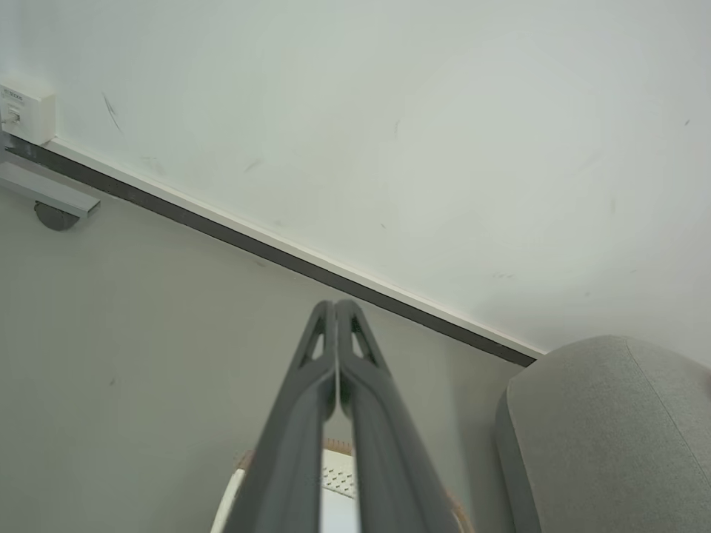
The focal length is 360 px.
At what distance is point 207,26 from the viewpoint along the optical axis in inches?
21.53

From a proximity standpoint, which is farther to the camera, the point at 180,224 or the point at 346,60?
the point at 180,224

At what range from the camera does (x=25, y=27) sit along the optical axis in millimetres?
543

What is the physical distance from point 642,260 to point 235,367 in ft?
2.742

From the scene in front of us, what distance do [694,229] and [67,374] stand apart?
1107mm

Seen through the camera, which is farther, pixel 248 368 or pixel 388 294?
pixel 388 294

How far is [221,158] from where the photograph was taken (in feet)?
2.213

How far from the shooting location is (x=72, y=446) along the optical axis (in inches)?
15.89

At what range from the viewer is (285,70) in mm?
584

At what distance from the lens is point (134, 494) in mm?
401

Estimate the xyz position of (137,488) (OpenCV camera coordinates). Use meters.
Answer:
(-0.269, 0.276, 0.407)

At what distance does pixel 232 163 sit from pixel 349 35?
0.299 m

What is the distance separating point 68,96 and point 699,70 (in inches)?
40.79

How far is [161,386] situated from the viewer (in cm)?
50.7

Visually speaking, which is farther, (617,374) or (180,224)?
(180,224)

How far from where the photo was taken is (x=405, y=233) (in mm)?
760

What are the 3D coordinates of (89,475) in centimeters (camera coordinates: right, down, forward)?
(-32.0, 25.3, 39.2)

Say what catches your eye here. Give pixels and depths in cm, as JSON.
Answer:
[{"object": "basket", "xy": [340, 473], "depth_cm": 41.9}]
